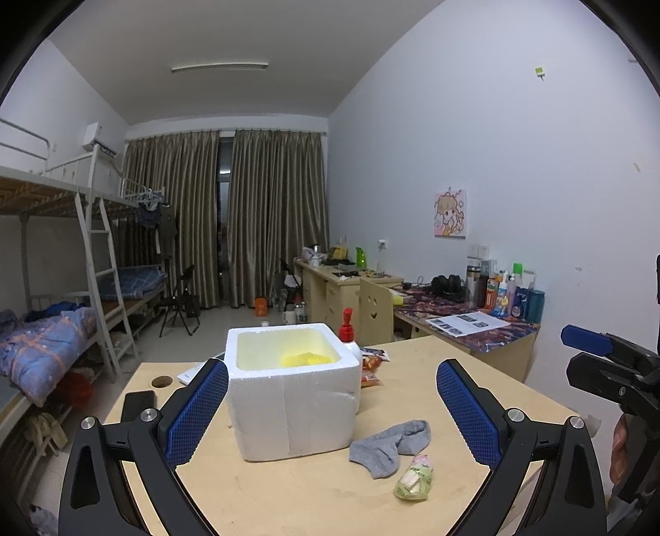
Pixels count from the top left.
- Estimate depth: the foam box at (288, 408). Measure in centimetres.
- The depth is 29.1 cm.
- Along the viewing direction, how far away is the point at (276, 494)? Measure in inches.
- It's about 9.6 in away.
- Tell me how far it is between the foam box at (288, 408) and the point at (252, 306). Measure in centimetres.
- roughly 346.7 cm
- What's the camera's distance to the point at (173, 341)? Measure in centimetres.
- About 225.5 cm.
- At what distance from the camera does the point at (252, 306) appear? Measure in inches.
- I'd estimate 140.8 in.
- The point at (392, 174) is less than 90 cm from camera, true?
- No.
